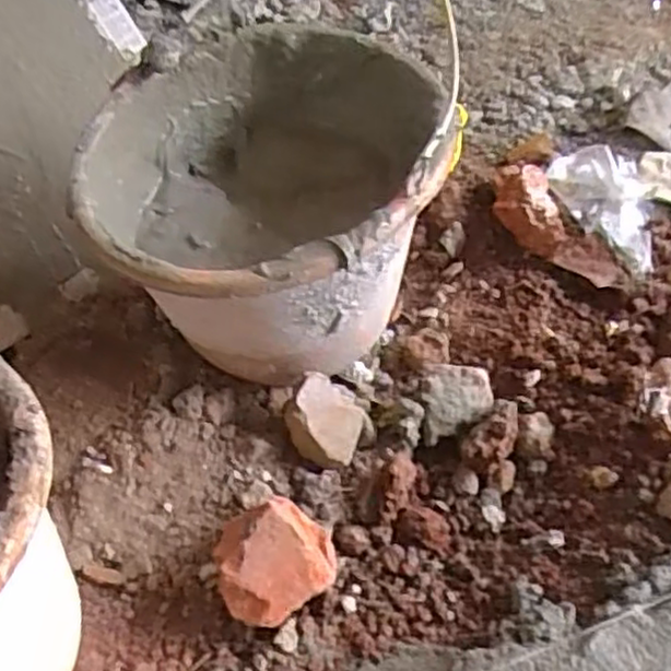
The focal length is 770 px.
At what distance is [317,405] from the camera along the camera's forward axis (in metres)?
0.600

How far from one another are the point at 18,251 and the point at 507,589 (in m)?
0.512

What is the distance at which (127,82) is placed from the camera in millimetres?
579

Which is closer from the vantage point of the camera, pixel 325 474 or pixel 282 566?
pixel 282 566

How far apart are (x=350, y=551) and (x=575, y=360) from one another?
0.248m

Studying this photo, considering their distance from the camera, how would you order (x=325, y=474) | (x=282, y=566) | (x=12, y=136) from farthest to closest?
1. (x=12, y=136)
2. (x=325, y=474)
3. (x=282, y=566)

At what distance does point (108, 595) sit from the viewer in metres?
0.560

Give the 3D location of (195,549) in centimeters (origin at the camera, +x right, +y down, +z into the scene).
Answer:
(-10.4, 15.8, 57.3)

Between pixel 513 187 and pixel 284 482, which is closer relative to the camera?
pixel 284 482

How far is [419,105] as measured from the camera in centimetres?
60.4

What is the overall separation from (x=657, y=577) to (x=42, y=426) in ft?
1.255

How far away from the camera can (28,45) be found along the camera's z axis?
0.727m

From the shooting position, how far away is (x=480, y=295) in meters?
0.711

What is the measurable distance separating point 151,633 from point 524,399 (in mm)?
337

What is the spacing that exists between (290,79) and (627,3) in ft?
2.065

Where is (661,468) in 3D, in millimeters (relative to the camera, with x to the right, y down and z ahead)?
(233, 95, 543)

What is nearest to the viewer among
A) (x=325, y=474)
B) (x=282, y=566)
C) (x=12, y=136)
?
(x=282, y=566)

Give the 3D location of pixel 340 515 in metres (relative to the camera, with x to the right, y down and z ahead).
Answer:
(0.004, 0.135, 0.581)

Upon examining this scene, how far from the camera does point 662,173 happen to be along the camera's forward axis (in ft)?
2.605

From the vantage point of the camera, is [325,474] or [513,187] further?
[513,187]

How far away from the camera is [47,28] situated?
737 mm

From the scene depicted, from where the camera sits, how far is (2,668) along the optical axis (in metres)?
0.414

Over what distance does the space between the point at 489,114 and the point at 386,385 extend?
0.412m
